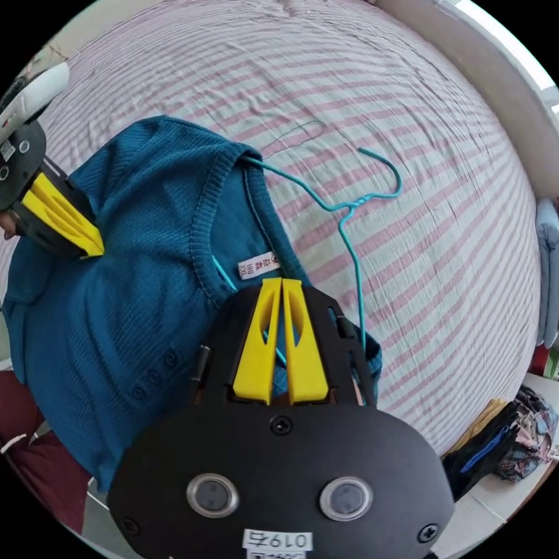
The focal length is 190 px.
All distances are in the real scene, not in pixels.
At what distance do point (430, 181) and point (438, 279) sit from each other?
14.6cm

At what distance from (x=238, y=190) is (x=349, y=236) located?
12.6cm

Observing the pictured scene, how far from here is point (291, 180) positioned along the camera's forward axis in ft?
0.611

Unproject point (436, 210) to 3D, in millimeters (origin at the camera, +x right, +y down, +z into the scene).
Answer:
(227, -100, 202)

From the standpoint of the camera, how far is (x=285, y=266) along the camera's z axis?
0.580 feet

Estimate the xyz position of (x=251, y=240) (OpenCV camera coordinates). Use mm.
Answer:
(-27, -38, 177)

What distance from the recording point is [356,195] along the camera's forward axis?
19.1 cm

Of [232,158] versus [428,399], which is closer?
[232,158]

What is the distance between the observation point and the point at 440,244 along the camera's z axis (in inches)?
7.98

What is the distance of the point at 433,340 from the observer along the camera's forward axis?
20.6cm

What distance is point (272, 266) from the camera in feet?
0.582

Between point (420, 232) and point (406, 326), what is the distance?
0.406ft

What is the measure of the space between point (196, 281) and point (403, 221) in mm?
244

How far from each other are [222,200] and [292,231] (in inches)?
3.03

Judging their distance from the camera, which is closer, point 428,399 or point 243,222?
point 243,222

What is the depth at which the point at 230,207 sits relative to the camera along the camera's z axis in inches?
6.81

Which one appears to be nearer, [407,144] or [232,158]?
[232,158]

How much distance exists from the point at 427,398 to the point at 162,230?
1.435ft

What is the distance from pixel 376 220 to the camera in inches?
7.59

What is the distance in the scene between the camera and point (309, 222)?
187 mm

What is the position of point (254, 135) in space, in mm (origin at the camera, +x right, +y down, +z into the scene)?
(-31, -174, 186)
